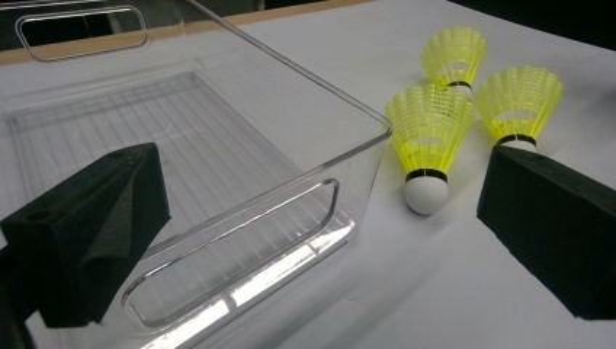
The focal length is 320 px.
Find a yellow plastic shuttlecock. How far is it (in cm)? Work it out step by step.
Position in the image: (429, 111)
Edges: (423, 85), (448, 192)
Apparent size = √((448 − 423)² + (192 − 85)²) = 110 px
True size ≈ 7.7 cm
Distance from the camera = focal length × true size / apparent size = 320 × 7.7 / 110 = 22.4 cm
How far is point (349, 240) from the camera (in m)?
0.186
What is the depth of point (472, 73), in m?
0.306
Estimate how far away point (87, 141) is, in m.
0.239
